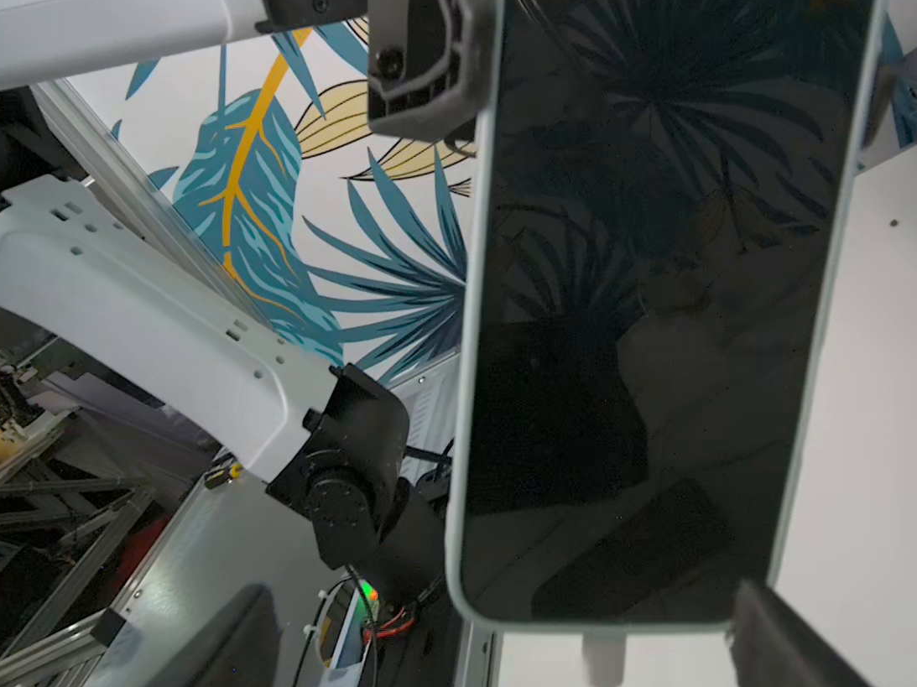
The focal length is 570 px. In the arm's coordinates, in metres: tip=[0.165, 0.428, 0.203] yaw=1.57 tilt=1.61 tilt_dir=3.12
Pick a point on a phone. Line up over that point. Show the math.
Phone: pixel (658, 231)
Going straight down, the gripper lands: below the picture
Offset right in the picture ≈ 0.052 m
Offset up in the picture ≈ 0.034 m
Picture right, in the arm's axes = (cos(yaw), sin(yaw)) = (cos(1.57), sin(1.57)) = (0.001, 1.000)
Picture up, in the arm's axes = (-sin(yaw), cos(yaw)) = (-1.000, 0.001)
Move = offset right × picture right + offset up × picture up = 0.052 × (0.001, 1.000) + 0.034 × (-1.000, 0.001) = (-0.034, 0.052) m
New position = tip + move = (0.165, 0.428) + (-0.034, 0.052) = (0.131, 0.480) m
Length of the move = √((-0.034)² + 0.052²) = 0.062 m
Already lined up (within 0.02 m)? 0.062 ≥ 0.02, so no
